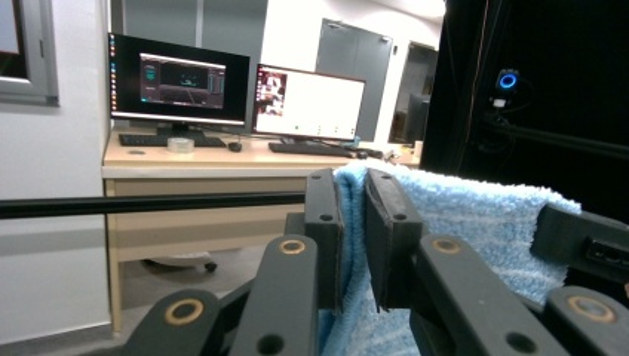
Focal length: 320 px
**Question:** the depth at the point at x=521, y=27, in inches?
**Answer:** roughly 49.5 in

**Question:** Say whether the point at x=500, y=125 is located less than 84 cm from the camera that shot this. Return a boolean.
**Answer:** false

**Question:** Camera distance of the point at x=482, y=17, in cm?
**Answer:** roughly 123.9 cm

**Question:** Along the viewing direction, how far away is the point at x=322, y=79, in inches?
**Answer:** roughly 67.7 in

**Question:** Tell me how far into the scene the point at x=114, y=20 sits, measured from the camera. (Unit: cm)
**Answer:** roughly 149.9 cm

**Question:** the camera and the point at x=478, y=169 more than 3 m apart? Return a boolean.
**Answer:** false

